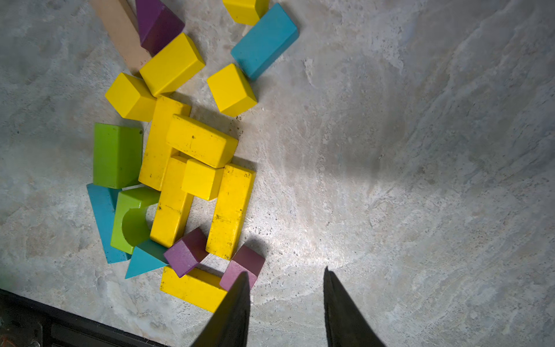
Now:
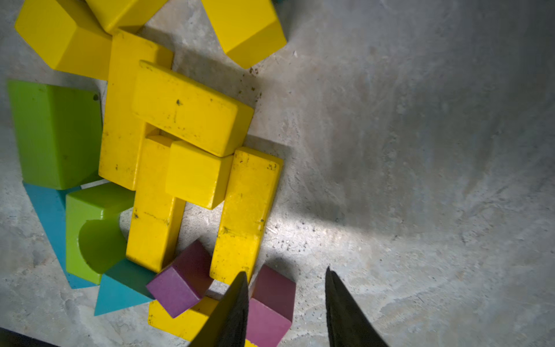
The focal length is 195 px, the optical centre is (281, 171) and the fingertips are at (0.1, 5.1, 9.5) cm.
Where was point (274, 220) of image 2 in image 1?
[250, 212]
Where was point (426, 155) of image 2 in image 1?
[342, 169]
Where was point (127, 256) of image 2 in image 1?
[150, 237]
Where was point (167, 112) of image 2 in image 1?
[186, 142]
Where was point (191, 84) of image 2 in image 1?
[201, 127]
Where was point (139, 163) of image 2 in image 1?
[165, 173]
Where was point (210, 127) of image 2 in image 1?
[210, 150]
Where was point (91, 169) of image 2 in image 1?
[133, 176]
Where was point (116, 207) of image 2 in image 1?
[148, 200]
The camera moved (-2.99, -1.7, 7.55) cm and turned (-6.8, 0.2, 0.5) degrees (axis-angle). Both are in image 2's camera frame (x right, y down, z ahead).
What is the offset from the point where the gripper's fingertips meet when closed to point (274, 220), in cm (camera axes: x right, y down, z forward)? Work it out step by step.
In image 1: (250, 212)
Lens distortion: small
Corrected for the turn = (250, 212) rotated by (6.8, -0.2, -0.5) degrees = (250, 189)
Shift in y = 189 − 220 = -31 px
Pixels from centre = 189 − 171 = 18 px
Depth = (focal length × move down − pixels from centre × move ahead) ÷ shift = (195 × (-1.7) − 18 × 7.55) ÷ (-31) = (-331.5 − 135.9) ÷ (-31) = -467.4 ÷ (-31) = 15.1 cm
Right of the camera ≈ -0.6 cm
Down from the camera ≈ 3.5 cm
From the fingertips = (right, down, depth) − fingertips = (-0.6, 3.5, 15.1) − (0.1, 5.1, 9.5) = (-0.7, -1.6, 5.6) cm
Between the fingers? no
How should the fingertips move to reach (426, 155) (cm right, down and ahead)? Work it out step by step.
In image 1: (342, 169)
Lens distortion: small
Corrected for the turn = (342, 169) rotated by (6.8, -0.2, -0.5) degrees = (342, 145)
Shift in x = 342 − 426 = -84 px
Pixels from centre = 342 − 281 = 61 px
Depth = (focal length × move right − pixels from centre × move ahead) ÷ shift = (195 × (-2.99) − 61 × 7.55) ÷ (-84) = (-583.05 − 460.55) ÷ (-84) = -1043.6 ÷ (-84) = 12.4 cm
Right of the camera = (x − centre x) × depth ÷ focal length = (426 − 281) × 12.4 ÷ 195 = 9.2 cm
Down from the camera = (y − centre y) × depth ÷ focal length = (155 − 171) × 12.4 ÷ 195 = -1.0 cm
From the fingertips = (right, down, depth) − fingertips = (9.2, -1.0, 12.4) − (0.1, 5.1, 9.5) = (9.1, -6.1, 2.9) cm
Between the fingers? no
